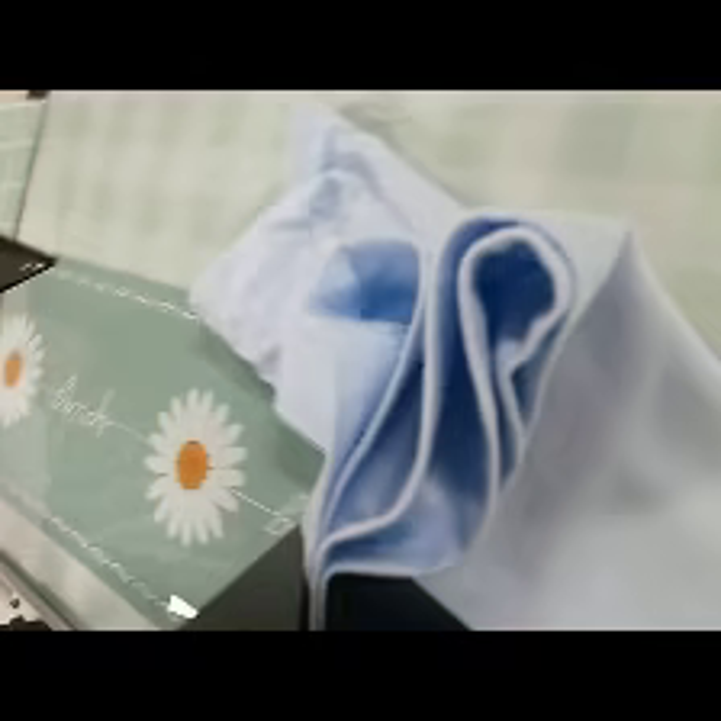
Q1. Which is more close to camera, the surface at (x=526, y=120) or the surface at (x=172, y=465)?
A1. The surface at (x=526, y=120)

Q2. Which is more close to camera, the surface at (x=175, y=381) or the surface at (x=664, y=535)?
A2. The surface at (x=664, y=535)

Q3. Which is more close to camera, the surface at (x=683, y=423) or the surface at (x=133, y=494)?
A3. The surface at (x=683, y=423)

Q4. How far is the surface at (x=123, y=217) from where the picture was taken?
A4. 0.698 m

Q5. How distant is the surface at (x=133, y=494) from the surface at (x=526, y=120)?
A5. 0.430 m

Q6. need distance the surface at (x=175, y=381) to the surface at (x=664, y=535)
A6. 0.399 m

